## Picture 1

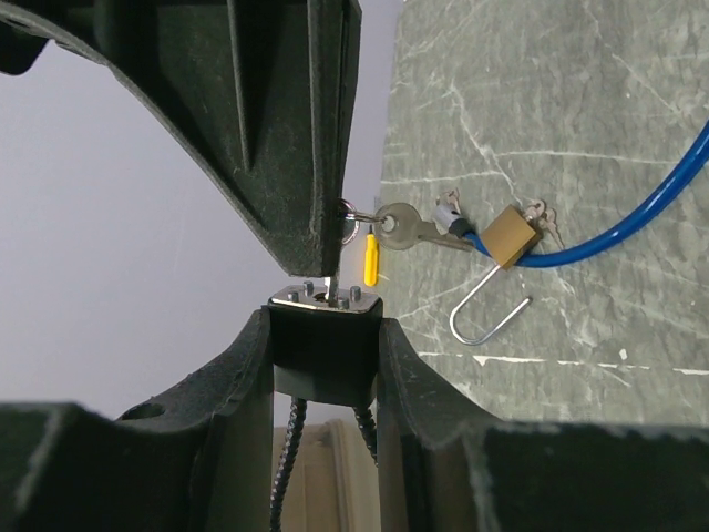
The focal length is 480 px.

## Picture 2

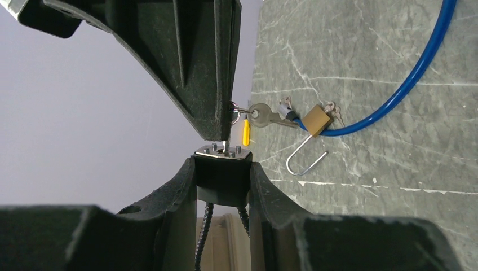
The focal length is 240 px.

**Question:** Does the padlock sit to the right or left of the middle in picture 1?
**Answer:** right

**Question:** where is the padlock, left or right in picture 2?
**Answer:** right

